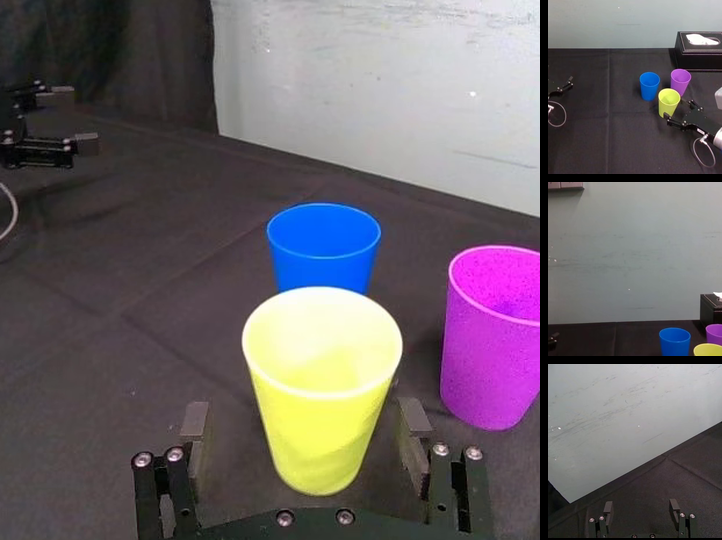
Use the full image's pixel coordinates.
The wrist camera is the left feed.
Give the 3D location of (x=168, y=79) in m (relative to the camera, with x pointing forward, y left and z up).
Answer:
(0.917, 0.202, 0.381)

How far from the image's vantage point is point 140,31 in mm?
855

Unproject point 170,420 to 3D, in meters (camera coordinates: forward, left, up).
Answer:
(0.250, 0.055, -0.083)

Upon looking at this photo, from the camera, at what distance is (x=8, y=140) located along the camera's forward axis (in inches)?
14.13

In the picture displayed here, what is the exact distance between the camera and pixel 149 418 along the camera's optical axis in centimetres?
25.2

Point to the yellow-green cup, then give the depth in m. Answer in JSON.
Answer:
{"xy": [322, 378], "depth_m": 0.224}

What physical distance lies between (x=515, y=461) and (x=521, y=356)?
0.211 feet

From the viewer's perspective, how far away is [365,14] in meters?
0.718

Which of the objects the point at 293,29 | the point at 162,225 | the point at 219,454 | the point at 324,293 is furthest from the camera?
the point at 293,29

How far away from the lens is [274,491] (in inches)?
8.43

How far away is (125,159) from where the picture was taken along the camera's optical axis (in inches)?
23.42

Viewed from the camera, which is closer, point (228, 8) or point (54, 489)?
point (54, 489)

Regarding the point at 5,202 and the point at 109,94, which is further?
the point at 109,94

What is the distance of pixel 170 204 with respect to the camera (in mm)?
478

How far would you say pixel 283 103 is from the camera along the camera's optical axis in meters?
0.901

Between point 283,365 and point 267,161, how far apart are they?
1.320 feet

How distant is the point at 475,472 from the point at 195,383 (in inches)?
6.66

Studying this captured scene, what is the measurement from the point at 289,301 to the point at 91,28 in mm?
801
